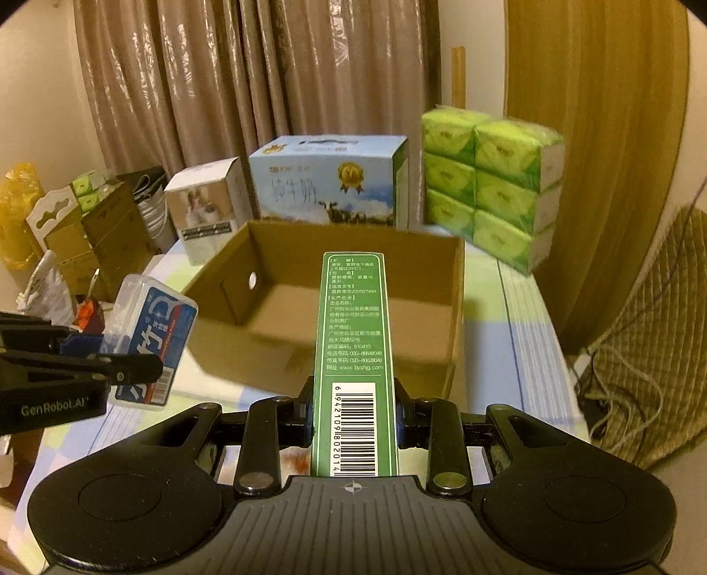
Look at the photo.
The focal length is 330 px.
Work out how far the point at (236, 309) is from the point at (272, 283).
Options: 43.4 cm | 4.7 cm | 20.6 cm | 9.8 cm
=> 9.8 cm
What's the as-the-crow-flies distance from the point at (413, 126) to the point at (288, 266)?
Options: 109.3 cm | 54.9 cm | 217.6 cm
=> 109.3 cm
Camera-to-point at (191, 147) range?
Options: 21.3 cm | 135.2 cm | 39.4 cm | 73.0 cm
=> 135.2 cm
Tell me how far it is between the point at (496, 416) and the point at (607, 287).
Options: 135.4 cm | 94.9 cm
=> 94.9 cm
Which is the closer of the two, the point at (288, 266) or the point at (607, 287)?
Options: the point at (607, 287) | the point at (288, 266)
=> the point at (288, 266)
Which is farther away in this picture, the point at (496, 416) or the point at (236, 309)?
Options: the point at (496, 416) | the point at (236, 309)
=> the point at (236, 309)
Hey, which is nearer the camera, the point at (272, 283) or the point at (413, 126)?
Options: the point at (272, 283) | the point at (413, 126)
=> the point at (272, 283)
